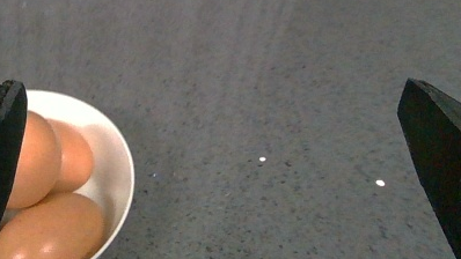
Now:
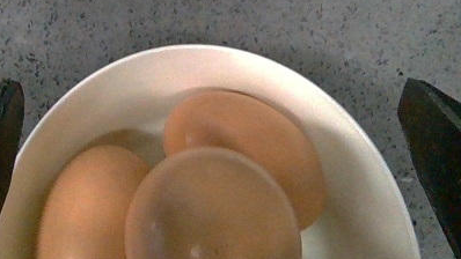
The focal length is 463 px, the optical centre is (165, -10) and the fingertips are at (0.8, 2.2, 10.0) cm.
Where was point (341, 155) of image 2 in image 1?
[101, 141]
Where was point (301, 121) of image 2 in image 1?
[77, 124]
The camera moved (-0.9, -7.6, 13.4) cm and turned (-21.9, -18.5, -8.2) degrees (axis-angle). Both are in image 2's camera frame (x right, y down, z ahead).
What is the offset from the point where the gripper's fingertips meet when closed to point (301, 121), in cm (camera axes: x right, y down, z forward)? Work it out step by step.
Match in image 1: (77, 124)
Lens distortion: small
Without the rotation = (77, 124) rotated by (21.9, 18.5, 8.2) degrees = (225, -61)
Shift in y = -61 - 121 = -182 px
Pixels from centre = -61 - (-10) = -51 px
Depth = (focal length * move down - pixels from centre * move ahead) / shift = (463 * (-7.6) - (-51) * 13.4) / (-182) = (-3518.8 - (-683.4)) / (-182) = -2835.4 / (-182) = 15.6 cm
Right of the camera = (x - centre x) * depth / focal length = (301 - 165) * 15.6 / 463 = 4.6 cm
Down from the camera = (y - centre y) * depth / focal length = (121 - (-10)) * 15.6 / 463 = 4.4 cm
Offset = (right, down, depth) - fingertips = (4.6, 4.4, 15.6) - (0.8, 2.2, 10.0) = (3.8, 2.2, 5.6) cm
Is that point where the fingertips would close? no
